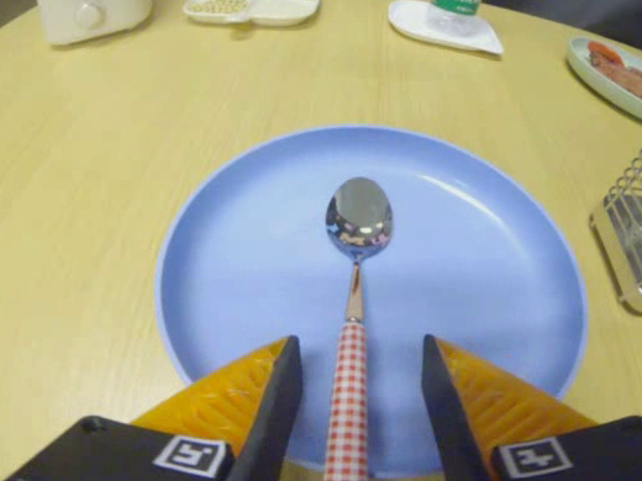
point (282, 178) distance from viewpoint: 0.224 meters
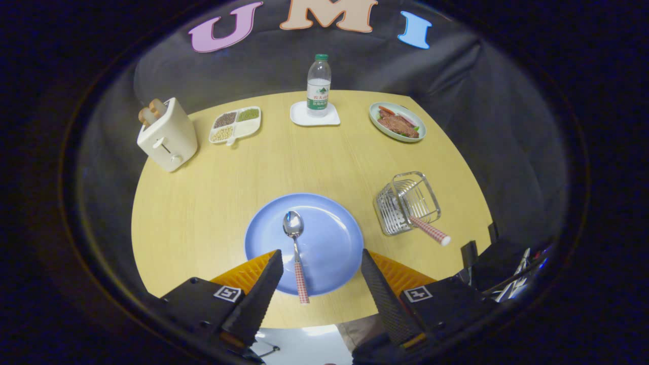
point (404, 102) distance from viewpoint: 0.597 meters
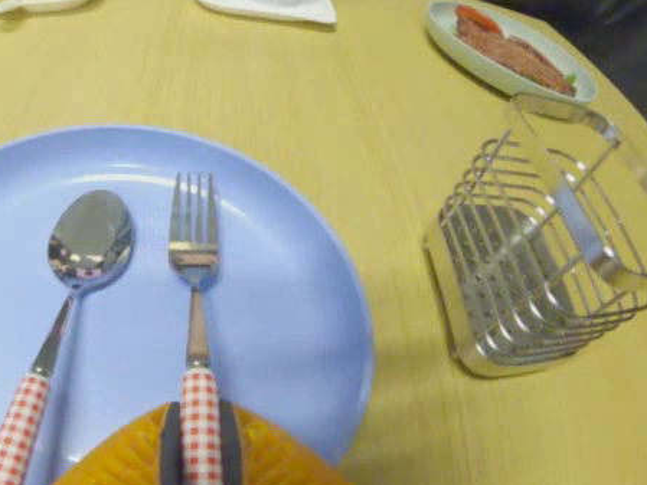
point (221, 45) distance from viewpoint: 0.337 meters
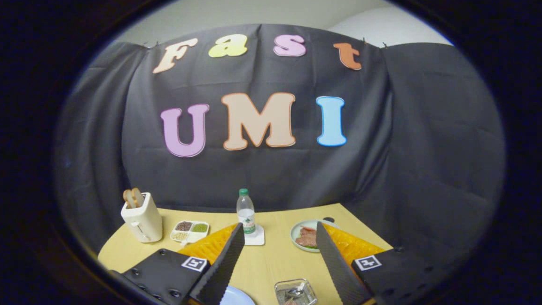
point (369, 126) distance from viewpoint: 0.715 meters
